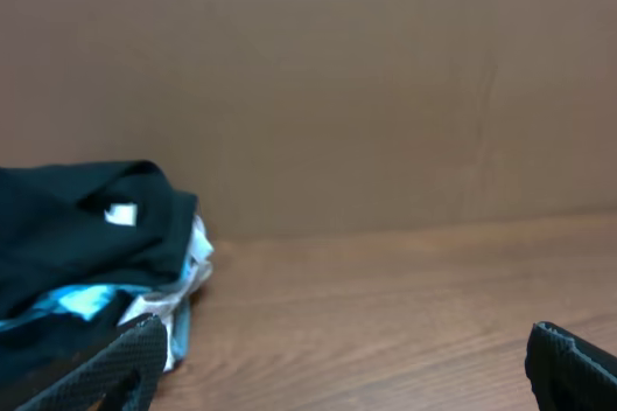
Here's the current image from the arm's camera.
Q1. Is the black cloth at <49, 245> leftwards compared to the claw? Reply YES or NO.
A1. YES

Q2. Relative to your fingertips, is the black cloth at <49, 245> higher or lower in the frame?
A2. higher

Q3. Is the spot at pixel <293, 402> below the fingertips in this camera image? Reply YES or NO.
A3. YES

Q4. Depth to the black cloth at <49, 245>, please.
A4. roughly 33.7 cm

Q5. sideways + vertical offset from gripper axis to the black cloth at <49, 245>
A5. 26.9 cm left, 11.1 cm down

